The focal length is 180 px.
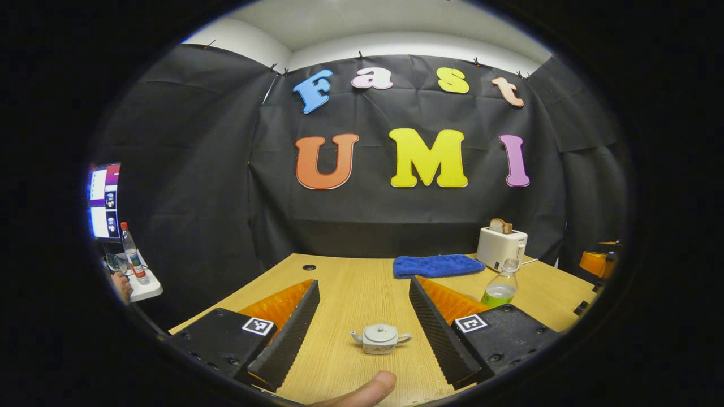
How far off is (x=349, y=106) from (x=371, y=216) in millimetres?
621

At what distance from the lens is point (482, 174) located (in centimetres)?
64.4

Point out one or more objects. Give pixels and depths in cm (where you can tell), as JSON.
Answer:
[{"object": "teapot", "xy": [380, 338], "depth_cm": 18.6}, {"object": "water bottle", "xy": [498, 284]}]

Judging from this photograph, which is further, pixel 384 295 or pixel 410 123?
pixel 410 123

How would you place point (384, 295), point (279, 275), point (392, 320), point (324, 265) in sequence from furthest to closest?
point (324, 265), point (279, 275), point (384, 295), point (392, 320)

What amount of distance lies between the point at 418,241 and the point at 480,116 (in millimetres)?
757

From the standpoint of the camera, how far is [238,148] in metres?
0.687

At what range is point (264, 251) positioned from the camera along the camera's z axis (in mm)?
793

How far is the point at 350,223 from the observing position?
0.740 metres

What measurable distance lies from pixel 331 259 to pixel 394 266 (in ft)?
0.916

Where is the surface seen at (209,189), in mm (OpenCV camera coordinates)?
(-634, -91, 557)

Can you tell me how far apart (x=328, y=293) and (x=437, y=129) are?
0.847 m

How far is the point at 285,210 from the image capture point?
0.778m

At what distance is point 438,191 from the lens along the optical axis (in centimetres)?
69.5

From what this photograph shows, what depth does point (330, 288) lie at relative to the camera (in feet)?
1.585

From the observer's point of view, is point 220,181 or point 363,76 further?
point 363,76

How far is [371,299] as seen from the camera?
1.399 feet

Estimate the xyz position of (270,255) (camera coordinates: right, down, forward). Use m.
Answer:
(-0.450, 0.269, 0.795)
